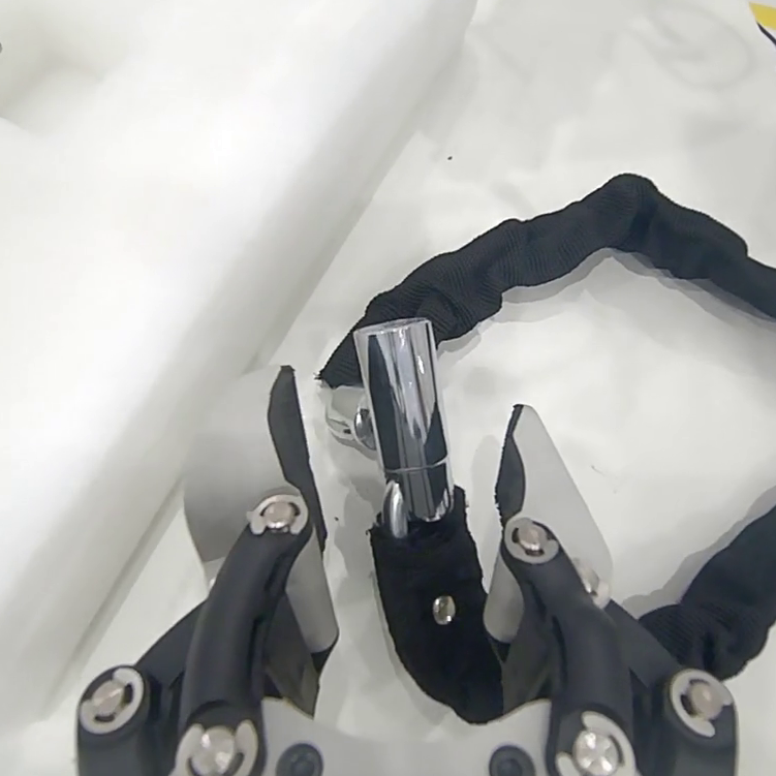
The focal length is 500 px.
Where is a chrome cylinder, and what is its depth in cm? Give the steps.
Pixel: (397, 353)
Endpoints: (391, 323), (427, 521)
Span in pixels = sqrt((427 - 391)^2 + (521 - 323)^2) = 201 px
Actual span: about 4.8 cm
Distance = focal length * actual span / span in pixels = 500 * 4.8 / 201 = 11.9 cm
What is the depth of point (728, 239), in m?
0.181
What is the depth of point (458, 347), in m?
0.170
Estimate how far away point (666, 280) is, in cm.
19.3
